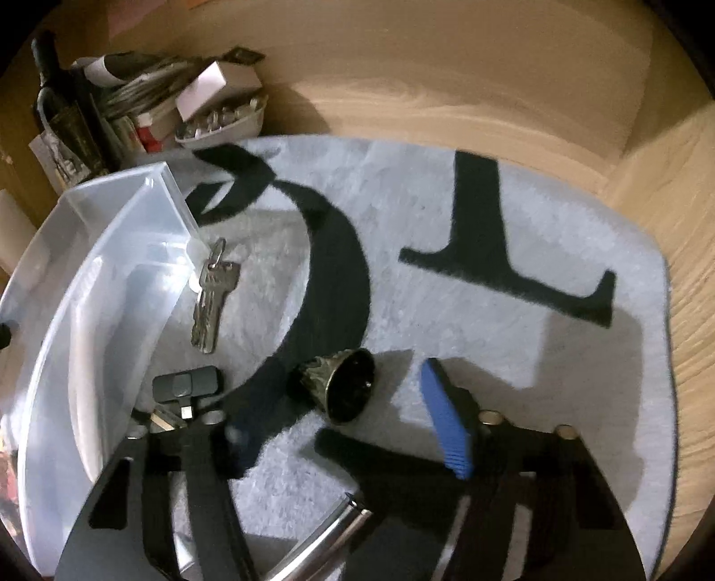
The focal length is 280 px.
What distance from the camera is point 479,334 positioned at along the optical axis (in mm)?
132

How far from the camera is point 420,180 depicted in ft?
0.64

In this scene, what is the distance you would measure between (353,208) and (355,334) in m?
0.09

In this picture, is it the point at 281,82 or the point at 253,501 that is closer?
the point at 253,501

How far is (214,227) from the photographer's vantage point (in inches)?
7.28

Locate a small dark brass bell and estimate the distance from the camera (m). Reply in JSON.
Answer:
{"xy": [344, 389], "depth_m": 0.117}

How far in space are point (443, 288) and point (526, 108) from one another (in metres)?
0.23

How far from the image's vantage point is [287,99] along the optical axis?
257 mm

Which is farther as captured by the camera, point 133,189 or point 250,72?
point 250,72

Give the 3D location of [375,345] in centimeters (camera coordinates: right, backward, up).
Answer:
(1.2, -13.3, -2.4)

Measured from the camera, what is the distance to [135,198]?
9.9cm

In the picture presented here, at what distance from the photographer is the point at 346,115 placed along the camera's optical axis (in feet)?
0.86

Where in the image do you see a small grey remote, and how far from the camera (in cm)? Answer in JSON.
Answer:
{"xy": [186, 385], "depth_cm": 11.8}

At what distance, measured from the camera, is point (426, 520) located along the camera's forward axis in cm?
8.5

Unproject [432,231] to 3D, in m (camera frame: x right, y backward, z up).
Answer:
(0.053, -0.170, 0.042)

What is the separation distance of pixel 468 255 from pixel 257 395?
0.14 meters

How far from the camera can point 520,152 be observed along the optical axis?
0.23 m

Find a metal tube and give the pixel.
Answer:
(322, 536)

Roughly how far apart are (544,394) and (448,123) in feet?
0.88
